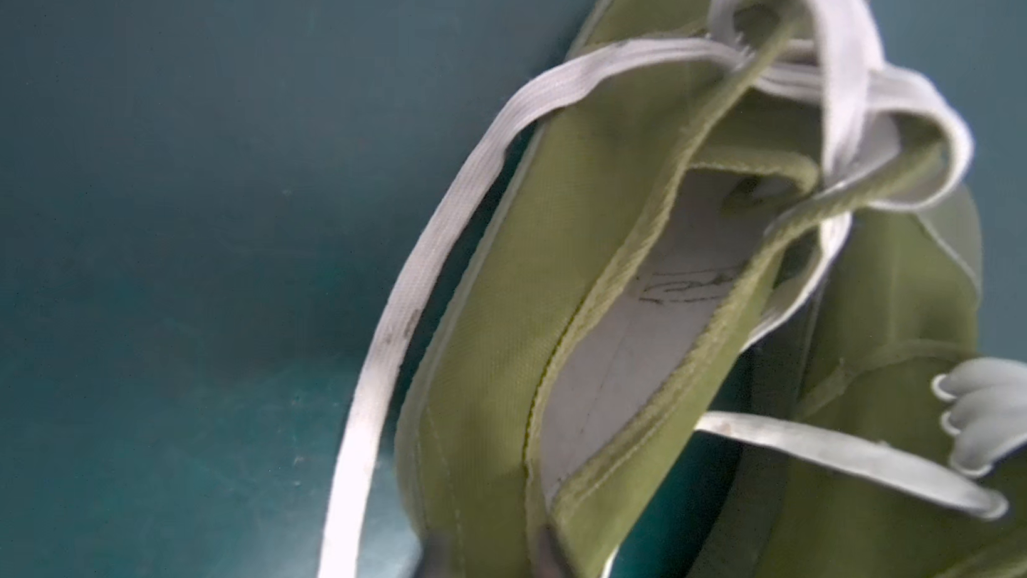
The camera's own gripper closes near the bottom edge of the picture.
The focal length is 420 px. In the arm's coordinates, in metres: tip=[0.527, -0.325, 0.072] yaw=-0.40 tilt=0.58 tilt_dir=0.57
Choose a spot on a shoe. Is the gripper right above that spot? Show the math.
Shoe: at (584, 310)
Going straight down, the gripper lands at: (489, 560)
Gap right in the image ≈ 0.023 m
Gap up in the image ≈ 0.053 m
Image right, in the arm's axes = (cos(yaw), sin(yaw)) = (cos(-0.40), sin(-0.40)) = (0.921, -0.389)
Image up, in the arm's axes = (-sin(yaw), cos(yaw)) = (0.389, 0.921)
Move = gap right × image right + gap up × image up = 0.023 × (0.921, -0.389) + 0.053 × (0.389, 0.921) = (0.042, 0.040) m
Goal = tip + move = (0.527, -0.325) + (0.042, 0.040) = (0.569, -0.285) m
Length of the move = √(0.042² + 0.040²) = 0.058 m
Lined up (within 0.02 m)? 0.058 ≥ 0.02, so no
